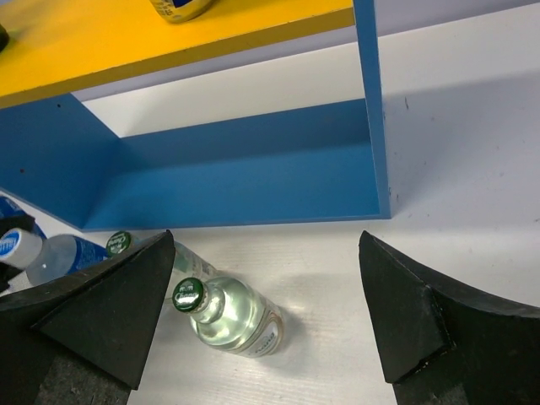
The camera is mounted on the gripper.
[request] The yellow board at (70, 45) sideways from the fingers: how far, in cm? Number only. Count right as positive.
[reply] -18.0
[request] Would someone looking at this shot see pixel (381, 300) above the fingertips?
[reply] no
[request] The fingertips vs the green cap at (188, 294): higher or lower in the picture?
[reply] higher
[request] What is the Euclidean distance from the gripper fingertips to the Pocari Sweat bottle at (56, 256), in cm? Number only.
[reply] 25.1
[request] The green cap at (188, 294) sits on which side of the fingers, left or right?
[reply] left
